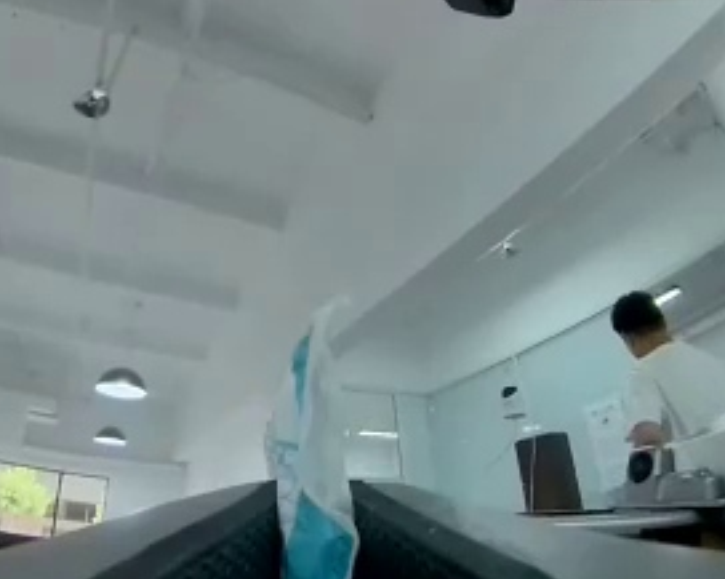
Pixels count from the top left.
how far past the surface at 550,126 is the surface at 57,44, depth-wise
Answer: It's 0.54 metres deeper.
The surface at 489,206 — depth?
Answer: 2.05 metres, roughly.
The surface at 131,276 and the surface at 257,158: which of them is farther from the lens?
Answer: The surface at 131,276 sits farther back.
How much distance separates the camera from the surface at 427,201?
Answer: 2.49 metres or so.
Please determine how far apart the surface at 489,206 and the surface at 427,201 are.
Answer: Best guess: 0.52 metres.
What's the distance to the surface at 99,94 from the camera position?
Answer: The surface at 99,94 sits about 1.90 metres away.
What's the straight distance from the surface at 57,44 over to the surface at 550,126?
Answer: About 3.46 metres.
